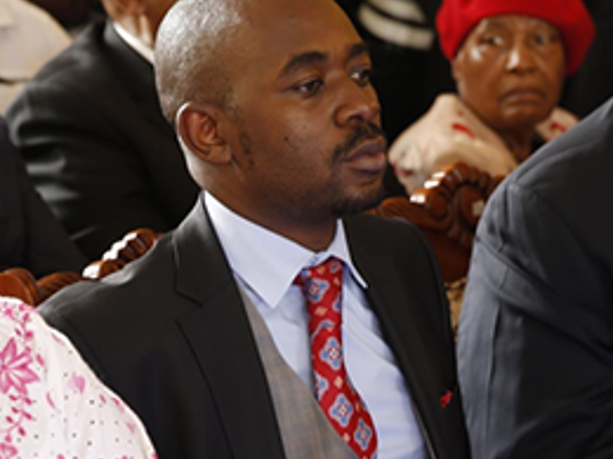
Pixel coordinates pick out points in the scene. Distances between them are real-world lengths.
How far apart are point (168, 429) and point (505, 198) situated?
0.81m

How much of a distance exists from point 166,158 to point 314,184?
1.37 metres

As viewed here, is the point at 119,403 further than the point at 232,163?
No

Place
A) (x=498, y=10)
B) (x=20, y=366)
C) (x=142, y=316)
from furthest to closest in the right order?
(x=498, y=10)
(x=142, y=316)
(x=20, y=366)

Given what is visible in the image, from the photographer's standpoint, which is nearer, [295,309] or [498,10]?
[295,309]

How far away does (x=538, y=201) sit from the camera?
2697 millimetres

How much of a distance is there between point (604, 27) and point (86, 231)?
2.15 m

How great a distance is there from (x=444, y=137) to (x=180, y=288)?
7.12 ft

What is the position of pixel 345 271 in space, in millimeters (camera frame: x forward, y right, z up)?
(2447, 57, -63)

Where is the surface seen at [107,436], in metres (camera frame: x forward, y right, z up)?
(1.96, -0.24, -0.25)

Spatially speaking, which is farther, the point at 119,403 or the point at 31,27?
the point at 31,27

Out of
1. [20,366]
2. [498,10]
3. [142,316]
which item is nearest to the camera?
[20,366]

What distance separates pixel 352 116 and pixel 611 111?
640 millimetres

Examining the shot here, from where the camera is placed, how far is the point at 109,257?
98.4 inches

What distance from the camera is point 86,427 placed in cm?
194

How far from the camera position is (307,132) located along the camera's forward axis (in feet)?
7.82

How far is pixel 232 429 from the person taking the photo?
2.21 metres

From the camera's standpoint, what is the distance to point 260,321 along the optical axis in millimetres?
2342

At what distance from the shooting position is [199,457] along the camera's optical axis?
219cm

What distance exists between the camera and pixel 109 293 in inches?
89.7

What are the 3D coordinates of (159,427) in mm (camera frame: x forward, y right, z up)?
(2221, -198, -266)

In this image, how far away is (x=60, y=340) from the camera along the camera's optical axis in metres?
2.00

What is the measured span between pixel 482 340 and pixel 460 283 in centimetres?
44
